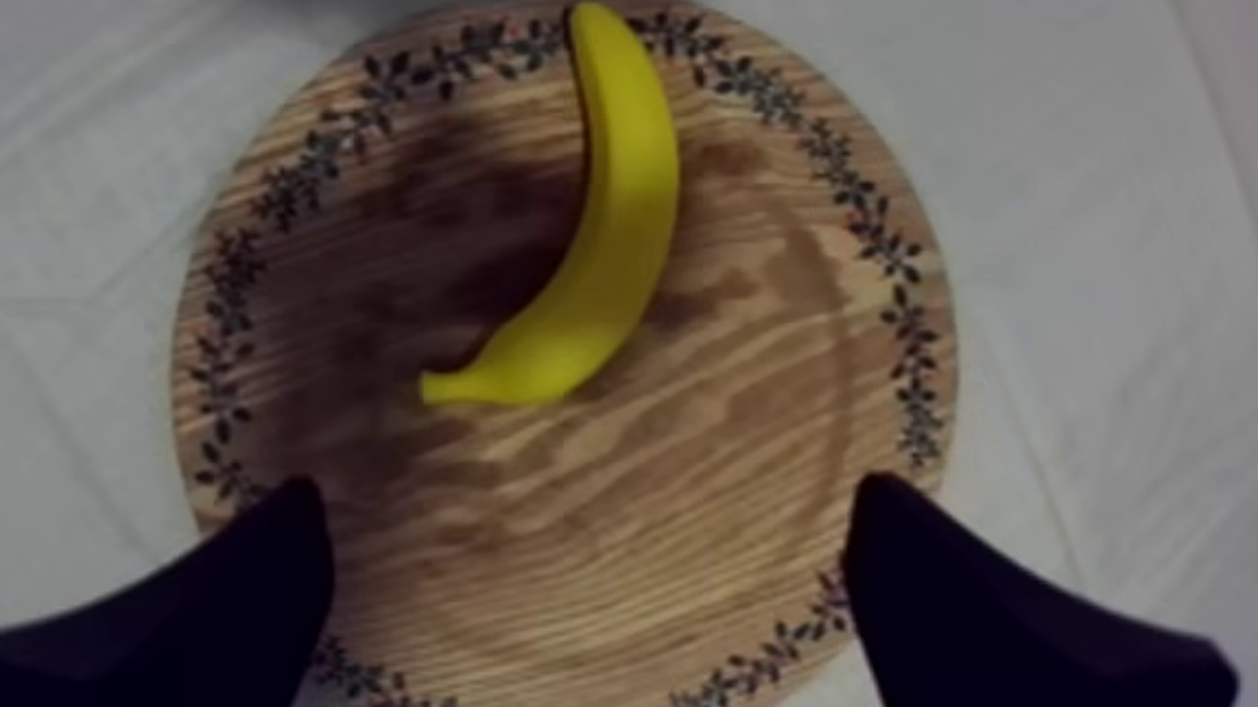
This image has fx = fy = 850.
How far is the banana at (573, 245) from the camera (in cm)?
28.4
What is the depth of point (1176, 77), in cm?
36.1
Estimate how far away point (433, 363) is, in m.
0.301
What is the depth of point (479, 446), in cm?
30.7
